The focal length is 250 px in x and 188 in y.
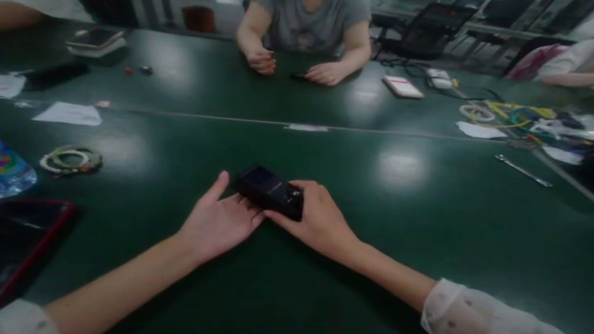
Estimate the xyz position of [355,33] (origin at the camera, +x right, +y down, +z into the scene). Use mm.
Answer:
(214, -640, 926)

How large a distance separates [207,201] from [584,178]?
0.761 metres

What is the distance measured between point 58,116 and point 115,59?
1.170 feet

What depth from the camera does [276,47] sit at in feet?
3.330

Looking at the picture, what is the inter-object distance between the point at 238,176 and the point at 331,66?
0.613m

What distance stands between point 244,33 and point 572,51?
1.580 m

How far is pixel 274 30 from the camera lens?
98.9 cm

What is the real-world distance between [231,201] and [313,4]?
3.288 ft

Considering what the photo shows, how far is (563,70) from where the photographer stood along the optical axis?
1.185 metres

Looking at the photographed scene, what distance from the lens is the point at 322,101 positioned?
769 millimetres

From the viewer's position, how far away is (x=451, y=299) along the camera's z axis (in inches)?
9.59

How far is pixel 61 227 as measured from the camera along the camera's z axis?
28.2 cm

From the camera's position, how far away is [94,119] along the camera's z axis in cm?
48.6

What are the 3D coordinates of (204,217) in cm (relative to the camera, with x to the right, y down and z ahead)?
(-10.4, 7.6, 27.7)

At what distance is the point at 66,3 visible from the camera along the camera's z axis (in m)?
0.851

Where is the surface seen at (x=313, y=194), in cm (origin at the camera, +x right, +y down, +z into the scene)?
(2.1, 4.6, 31.3)

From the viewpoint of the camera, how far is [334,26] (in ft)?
3.070
